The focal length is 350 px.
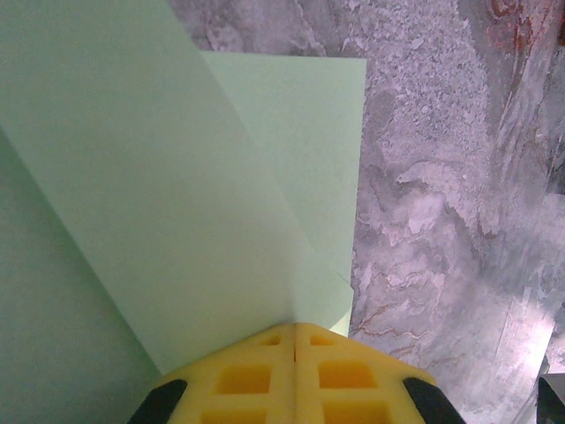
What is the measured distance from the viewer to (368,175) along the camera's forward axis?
99mm

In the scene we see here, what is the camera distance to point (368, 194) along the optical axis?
101 mm

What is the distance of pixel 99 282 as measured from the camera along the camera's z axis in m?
0.057

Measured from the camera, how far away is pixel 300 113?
7.6 centimetres

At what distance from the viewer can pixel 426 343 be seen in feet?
0.541

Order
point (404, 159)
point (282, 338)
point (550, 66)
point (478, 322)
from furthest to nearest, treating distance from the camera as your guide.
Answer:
point (478, 322)
point (550, 66)
point (404, 159)
point (282, 338)

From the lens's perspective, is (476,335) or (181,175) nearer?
(181,175)

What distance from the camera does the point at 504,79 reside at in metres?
0.146

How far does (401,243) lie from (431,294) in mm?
46

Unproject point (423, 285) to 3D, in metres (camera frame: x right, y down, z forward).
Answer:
(0.057, 0.031, 0.144)

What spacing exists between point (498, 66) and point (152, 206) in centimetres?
14.6

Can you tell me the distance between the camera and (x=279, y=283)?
8.3 cm

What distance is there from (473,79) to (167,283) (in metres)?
0.128

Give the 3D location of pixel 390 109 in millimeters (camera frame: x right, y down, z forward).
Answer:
(29, -29, 98)

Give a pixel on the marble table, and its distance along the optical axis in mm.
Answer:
[441,220], 140 mm

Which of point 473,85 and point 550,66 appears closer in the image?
point 473,85

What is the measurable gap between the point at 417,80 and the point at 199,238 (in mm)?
81

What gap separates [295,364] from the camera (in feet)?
0.224
